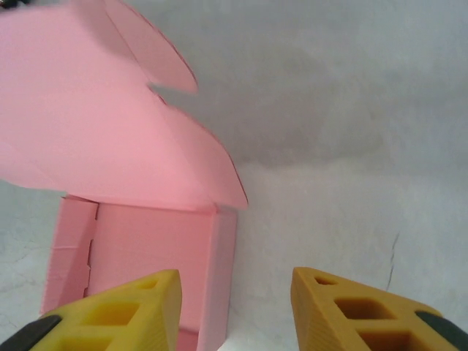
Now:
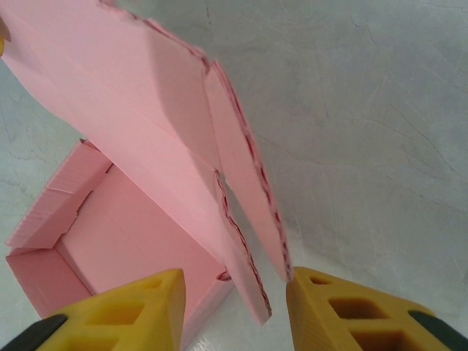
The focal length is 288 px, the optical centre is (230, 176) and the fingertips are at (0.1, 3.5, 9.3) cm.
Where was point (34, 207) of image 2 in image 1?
[50, 270]
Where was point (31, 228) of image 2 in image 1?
[56, 291]
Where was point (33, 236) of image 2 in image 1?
[61, 297]
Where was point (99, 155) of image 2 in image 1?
[83, 205]
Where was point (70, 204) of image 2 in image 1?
[79, 258]
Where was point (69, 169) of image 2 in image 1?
[65, 224]
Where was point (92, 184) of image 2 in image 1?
[89, 233]
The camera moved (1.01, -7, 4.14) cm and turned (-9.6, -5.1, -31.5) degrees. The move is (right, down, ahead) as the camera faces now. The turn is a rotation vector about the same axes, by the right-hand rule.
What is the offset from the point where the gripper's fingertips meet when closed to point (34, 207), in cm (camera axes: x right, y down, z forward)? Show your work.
In image 1: (50, 270)
Lens distortion: small
With the camera's turn undone = (50, 270) rotated by (9.6, 5.1, 31.5) degrees = (76, 125)
Shift in y = 125 − 207 = -82 px
Pixels from centre = 125 − 176 = -51 px
Depth = (focal length × move down − pixels from centre × move ahead) ÷ shift = (288 × (-7) − (-51) × 4.14) ÷ (-82) = (-2016 − (-211.14)) ÷ (-82) = -1804.86 ÷ (-82) = 22.0 cm
Right of the camera ≈ -15.2 cm
Down from the camera ≈ 2.4 cm
From the fingertips = (right, down, depth) − fingertips = (-15.2, 2.4, 22.0) − (0.1, 3.5, 9.3) = (-15.3, -1.1, 12.7) cm
Between the fingers? no
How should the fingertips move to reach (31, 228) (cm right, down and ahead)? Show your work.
In image 1: (56, 291)
Lens distortion: small
With the camera's turn undone = (56, 291) rotated by (9.6, 5.1, 31.5) degrees = (73, 145)
Shift in y = 145 − 228 = -83 px
Pixels from centre = 145 − 176 = -31 px
Depth = (focal length × move down − pixels from centre × move ahead) ÷ shift = (288 × (-7) − (-31) × 4.14) ÷ (-83) = (-2016 − (-128.34)) ÷ (-83) = -1887.66 ÷ (-83) = 22.7 cm
Right of the camera ≈ -15.9 cm
Down from the camera ≈ 4.2 cm
From the fingertips = (right, down, depth) − fingertips = (-15.9, 4.2, 22.7) − (0.1, 3.5, 9.3) = (-16.0, 0.7, 13.4) cm
Between the fingers? no
